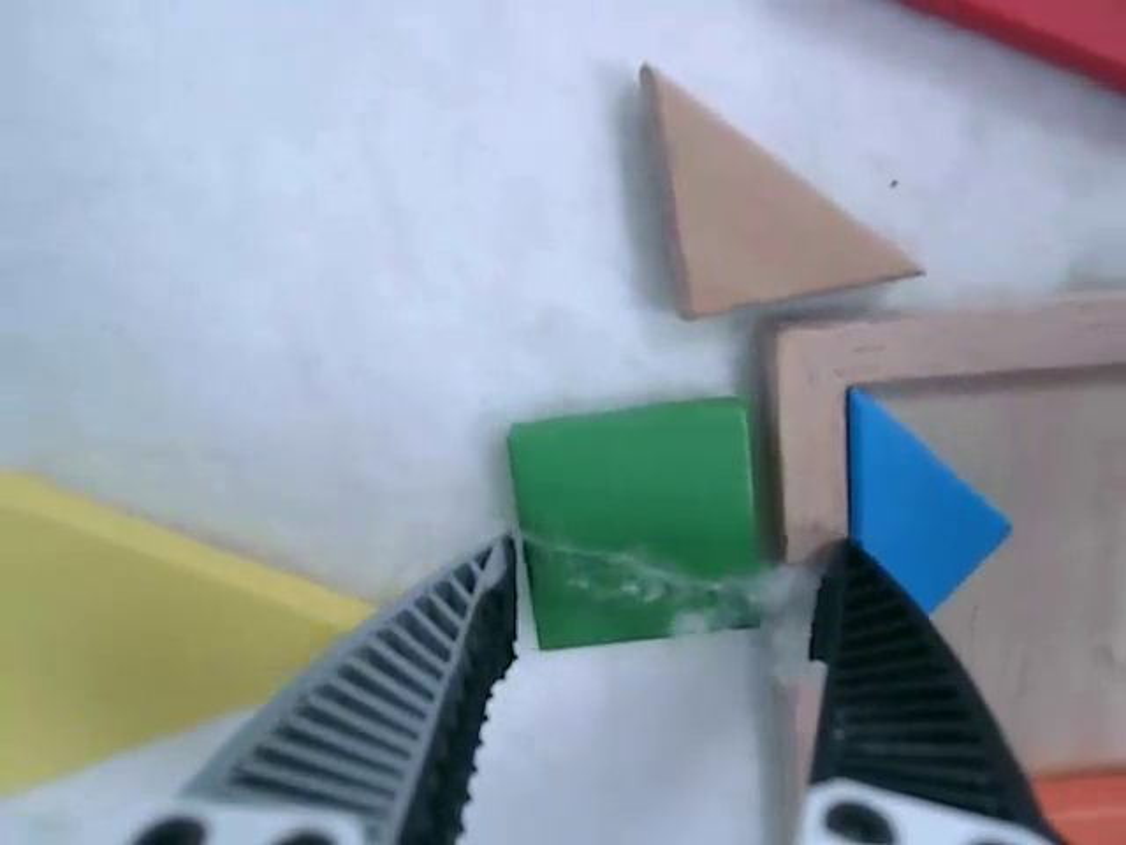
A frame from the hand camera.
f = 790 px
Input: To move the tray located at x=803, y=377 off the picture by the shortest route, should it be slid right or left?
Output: Right.
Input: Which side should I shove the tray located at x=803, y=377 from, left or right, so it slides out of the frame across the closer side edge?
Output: Left.
